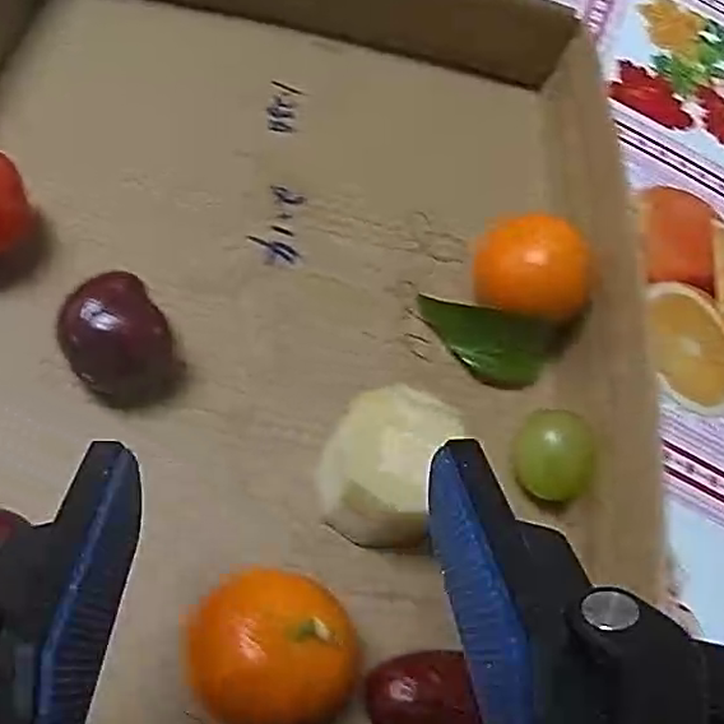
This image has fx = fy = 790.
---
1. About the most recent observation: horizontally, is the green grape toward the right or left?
Right.
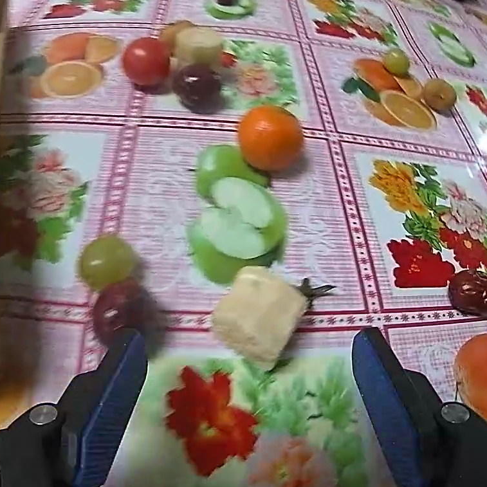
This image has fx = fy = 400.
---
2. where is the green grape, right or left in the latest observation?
Left.
